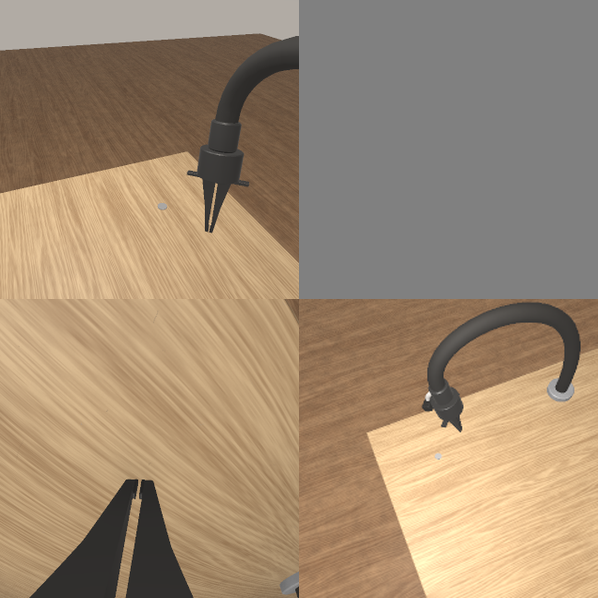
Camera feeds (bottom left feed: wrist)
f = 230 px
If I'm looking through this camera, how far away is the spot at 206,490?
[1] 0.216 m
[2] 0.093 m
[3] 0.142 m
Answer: [3] 0.142 m
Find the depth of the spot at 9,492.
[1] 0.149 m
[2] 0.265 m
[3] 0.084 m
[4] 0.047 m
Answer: [1] 0.149 m
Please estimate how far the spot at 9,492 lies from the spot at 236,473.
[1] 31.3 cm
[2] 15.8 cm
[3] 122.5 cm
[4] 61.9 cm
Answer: [2] 15.8 cm
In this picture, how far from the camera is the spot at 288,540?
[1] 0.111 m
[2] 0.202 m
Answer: [2] 0.202 m
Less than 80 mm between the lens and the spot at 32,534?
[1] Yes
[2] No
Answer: [2] No
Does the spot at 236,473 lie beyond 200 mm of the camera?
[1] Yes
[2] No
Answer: [2] No
